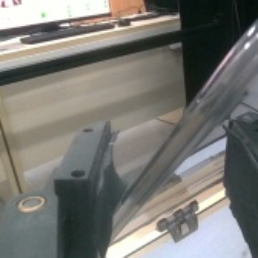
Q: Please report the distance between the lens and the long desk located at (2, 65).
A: 95.7 centimetres
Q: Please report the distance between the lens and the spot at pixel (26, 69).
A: 93.8 centimetres
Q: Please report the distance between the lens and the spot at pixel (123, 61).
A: 155.4 centimetres
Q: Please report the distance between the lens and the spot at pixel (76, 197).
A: 7.6 centimetres
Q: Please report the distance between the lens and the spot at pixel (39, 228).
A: 6.5 centimetres
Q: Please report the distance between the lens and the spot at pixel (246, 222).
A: 8.7 centimetres
